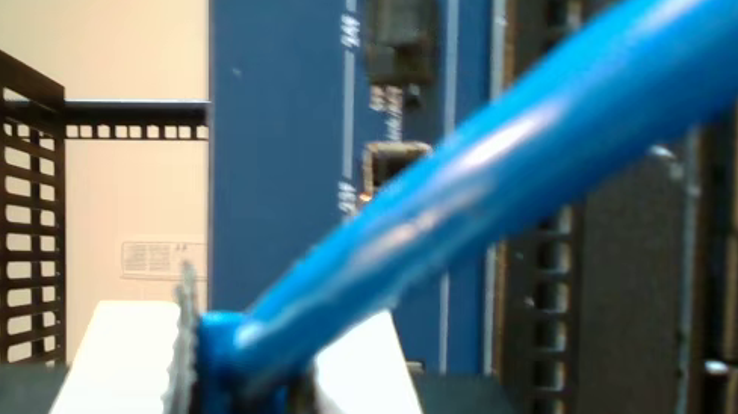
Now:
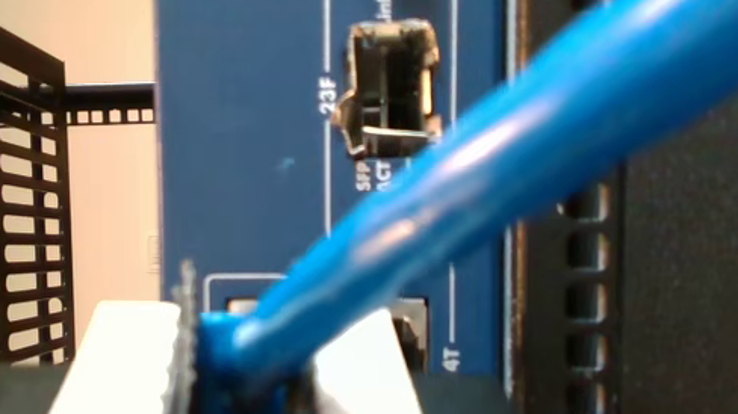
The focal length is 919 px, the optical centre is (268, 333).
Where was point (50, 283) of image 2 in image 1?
[45, 298]
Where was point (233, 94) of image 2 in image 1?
[272, 192]
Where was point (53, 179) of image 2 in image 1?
[51, 198]
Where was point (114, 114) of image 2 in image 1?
[102, 129]
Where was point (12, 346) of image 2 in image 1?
[11, 358]
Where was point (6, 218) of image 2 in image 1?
[9, 236]
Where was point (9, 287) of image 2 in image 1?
[10, 302]
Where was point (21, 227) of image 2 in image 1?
[22, 245]
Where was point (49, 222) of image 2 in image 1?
[45, 240]
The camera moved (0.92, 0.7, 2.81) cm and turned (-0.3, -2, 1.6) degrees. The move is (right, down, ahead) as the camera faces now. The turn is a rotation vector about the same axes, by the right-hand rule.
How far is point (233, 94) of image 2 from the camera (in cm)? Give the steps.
Same point in image 1: (272, 192)
Lens distortion: small
Corrected for the turn = (272, 192) rotated by (0.3, 2, -1.6) degrees = (300, 186)
Parallax in y = 186 - 94 = 92 px
Pixels from centre = 186 - 333 = -147 px
Depth = (focal length × move down - pixels from centre × move ahead) / parallax = (919 × 0.7 - (-147) × 2.81) / 92 = (643.3 - (-413.07)) / 92 = 1056.37 / 92 = 11.5 cm
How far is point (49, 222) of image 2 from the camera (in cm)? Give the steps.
Same point in image 1: (45, 240)
Lens distortion: small
Corrected for the turn = (45, 240) rotated by (0.3, 2, -1.6) degrees = (76, 242)
Parallax in x = 76 - 49 = 27 px
Pixels from centre = 76 - 268 = -192 px
Depth = (focal length × move right - pixels from centre × move ahead) / parallax = (919 × 0.92 - (-192) × 2.81) / 27 = (845.48 - (-539.52)) / 27 = 1385 / 27 = 51.3 cm
